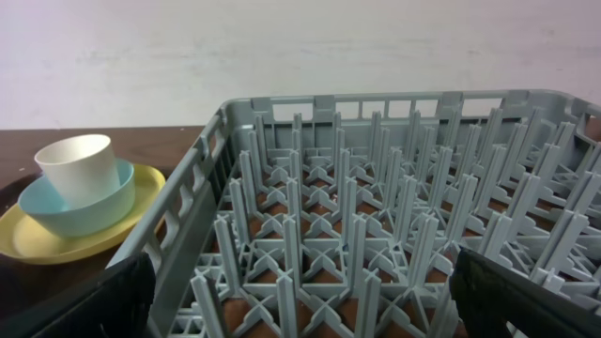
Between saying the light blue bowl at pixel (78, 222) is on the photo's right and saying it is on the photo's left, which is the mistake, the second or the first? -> the first
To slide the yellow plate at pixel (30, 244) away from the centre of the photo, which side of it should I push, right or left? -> right
